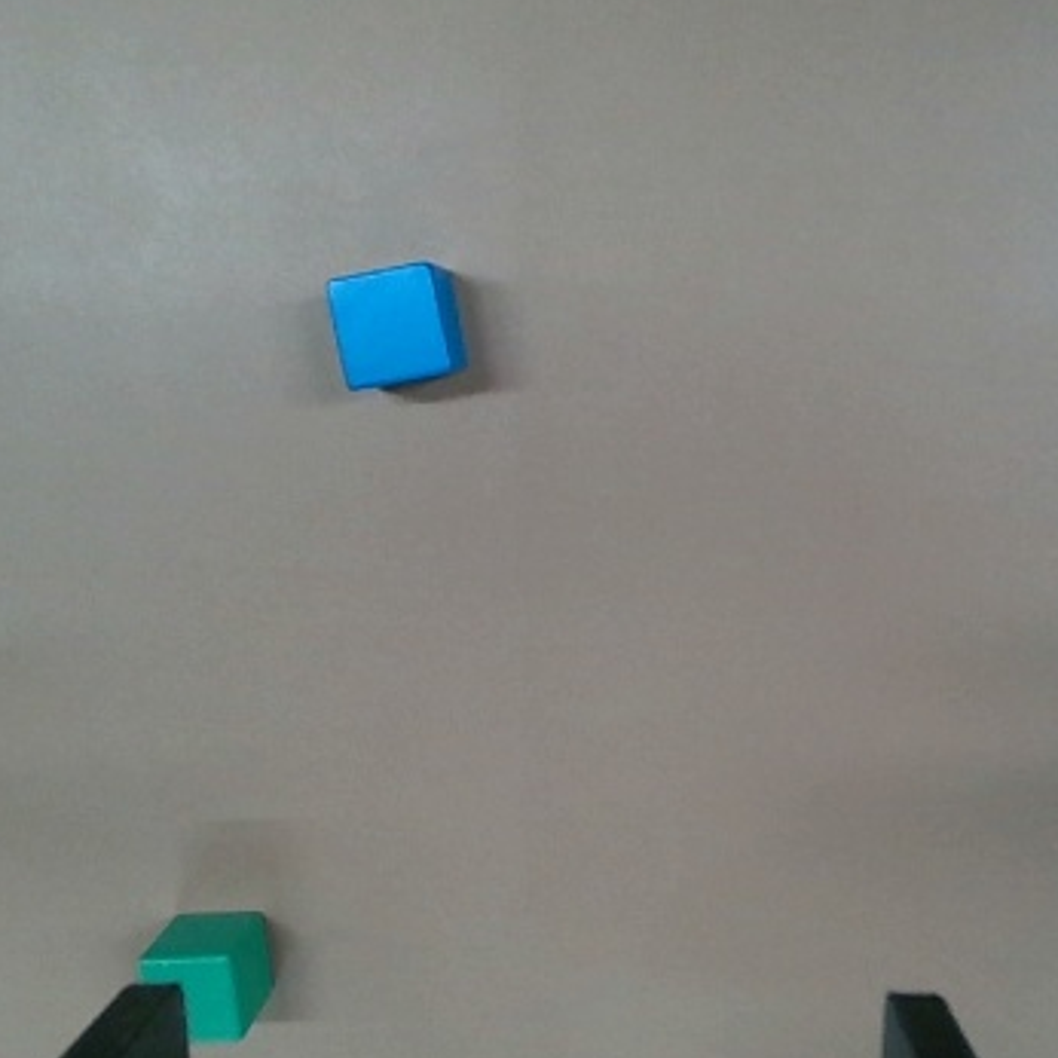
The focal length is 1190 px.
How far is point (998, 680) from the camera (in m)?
0.596
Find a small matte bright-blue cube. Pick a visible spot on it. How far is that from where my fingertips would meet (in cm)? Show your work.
Where the fingertips would meet: at (547, 1022), depth ≈ 16.4 cm
Small matte bright-blue cube: at (395, 319), depth ≈ 52.6 cm
Forward = object depth - fingertip depth = 52.6 - 16.4 = 36.2 cm
Right of the fingertips ≈ -9.1 cm
Down from the fingertips ≈ -18.1 cm
Distance = √(forward² + right² + down²) = √(36.2² + (-9.1)² + (-18.1)²) = 41.5 cm
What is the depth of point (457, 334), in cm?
55.4
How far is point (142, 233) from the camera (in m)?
0.567
